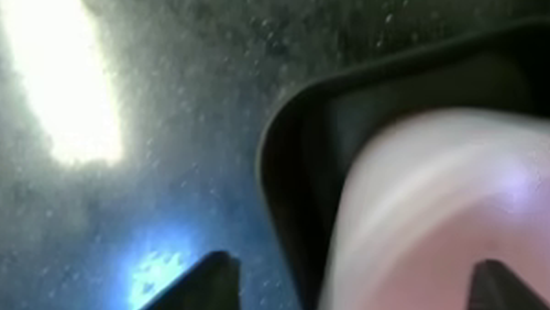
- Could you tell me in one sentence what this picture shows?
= A blurry close-up shows a pale pinkish object with a curved edge over a black tray-like item on a dark speckled surface with bright reflections.
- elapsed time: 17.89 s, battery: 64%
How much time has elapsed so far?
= The elapsed time is 17.89 s.
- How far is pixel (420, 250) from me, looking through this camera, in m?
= 0.094
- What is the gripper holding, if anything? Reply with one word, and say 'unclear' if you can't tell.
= Unclear
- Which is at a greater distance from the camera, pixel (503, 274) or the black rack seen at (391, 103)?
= black rack seen at (391, 103)
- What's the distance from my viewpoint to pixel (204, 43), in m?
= 0.174
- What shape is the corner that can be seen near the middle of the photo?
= The corner is rounded.
